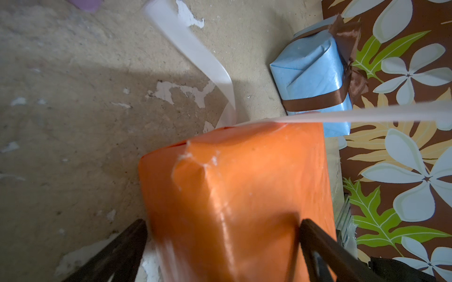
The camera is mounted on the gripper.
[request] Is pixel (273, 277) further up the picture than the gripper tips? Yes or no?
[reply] No
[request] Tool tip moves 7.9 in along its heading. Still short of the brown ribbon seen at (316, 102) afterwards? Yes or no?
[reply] No
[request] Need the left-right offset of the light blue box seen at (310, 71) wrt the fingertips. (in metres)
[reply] right 0.109
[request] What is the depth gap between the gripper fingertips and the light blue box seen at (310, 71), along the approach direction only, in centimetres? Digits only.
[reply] 15.5
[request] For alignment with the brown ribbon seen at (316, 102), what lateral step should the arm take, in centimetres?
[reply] right 12.8
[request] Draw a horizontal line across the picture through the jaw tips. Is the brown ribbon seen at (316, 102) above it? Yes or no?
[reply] Yes
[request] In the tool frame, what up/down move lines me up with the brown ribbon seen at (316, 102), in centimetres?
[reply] up 3.1
